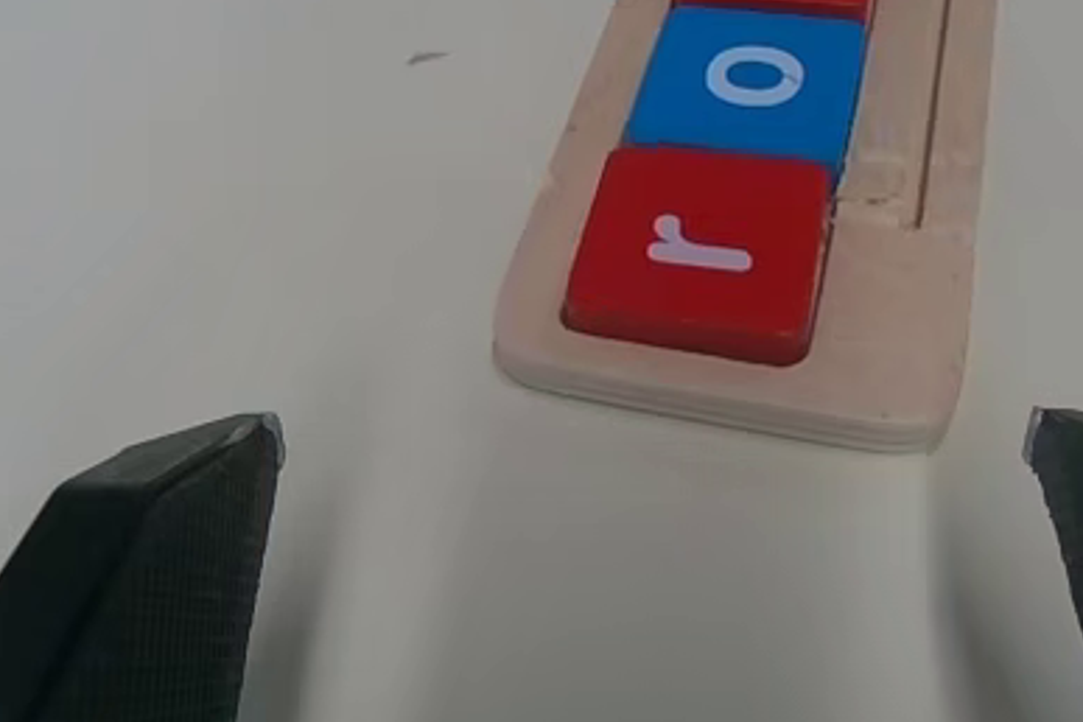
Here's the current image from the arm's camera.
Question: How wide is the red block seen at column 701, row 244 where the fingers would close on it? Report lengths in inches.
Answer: I'd say 1.2 in.

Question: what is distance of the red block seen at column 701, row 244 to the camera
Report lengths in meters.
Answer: Looks like 0.141 m.

